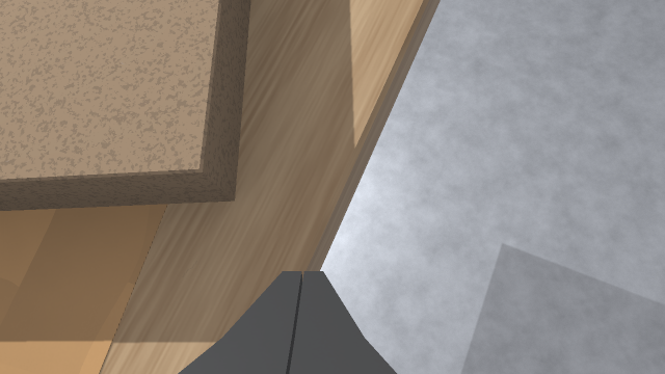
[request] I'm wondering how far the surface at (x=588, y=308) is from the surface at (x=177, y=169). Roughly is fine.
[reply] Around 96 cm
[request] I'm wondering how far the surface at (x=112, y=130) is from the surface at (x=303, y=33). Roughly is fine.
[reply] Around 9 cm
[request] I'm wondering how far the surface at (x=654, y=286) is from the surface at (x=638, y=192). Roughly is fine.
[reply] Around 21 cm
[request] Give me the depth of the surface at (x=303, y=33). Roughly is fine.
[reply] Around 17 cm
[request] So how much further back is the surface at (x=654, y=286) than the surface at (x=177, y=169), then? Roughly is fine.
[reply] Around 71 cm
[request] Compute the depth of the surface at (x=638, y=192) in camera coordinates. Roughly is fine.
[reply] Around 90 cm
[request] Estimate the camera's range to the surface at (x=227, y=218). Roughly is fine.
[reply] Around 15 cm
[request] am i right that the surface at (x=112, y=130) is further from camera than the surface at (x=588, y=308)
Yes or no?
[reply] No
